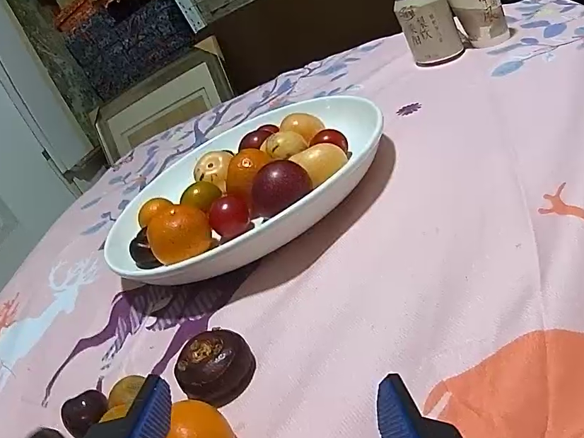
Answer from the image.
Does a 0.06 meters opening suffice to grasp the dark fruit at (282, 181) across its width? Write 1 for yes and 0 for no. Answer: 1
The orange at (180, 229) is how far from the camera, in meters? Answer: 0.297 meters
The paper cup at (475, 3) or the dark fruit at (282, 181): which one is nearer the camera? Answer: The dark fruit
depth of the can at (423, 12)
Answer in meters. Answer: 0.401 meters
